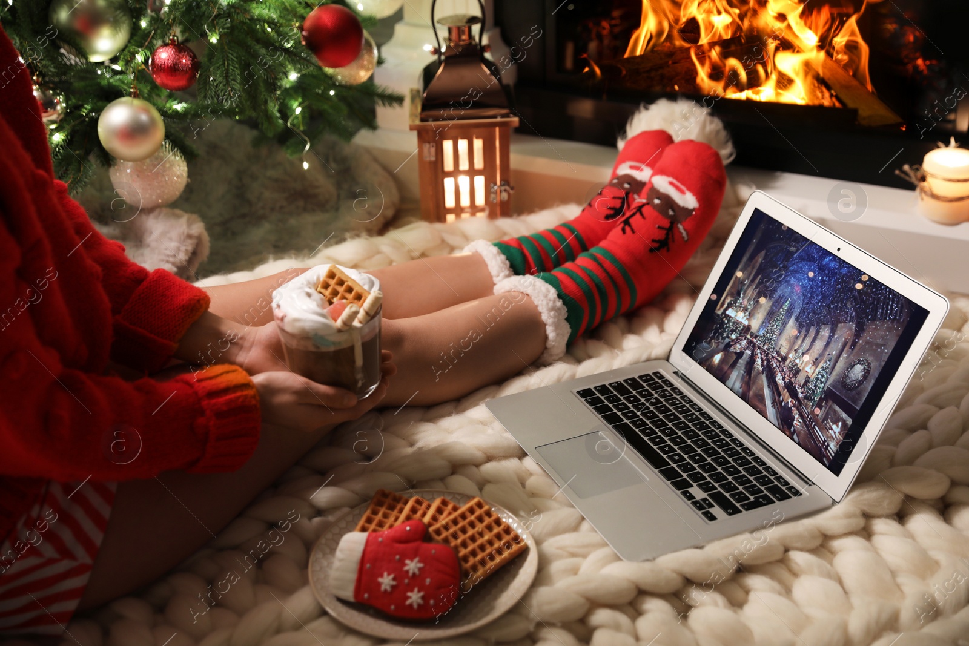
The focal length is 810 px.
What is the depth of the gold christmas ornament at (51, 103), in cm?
117.0
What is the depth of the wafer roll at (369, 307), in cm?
68.5
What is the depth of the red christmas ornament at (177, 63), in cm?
115.7
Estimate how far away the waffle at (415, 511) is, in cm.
77.1
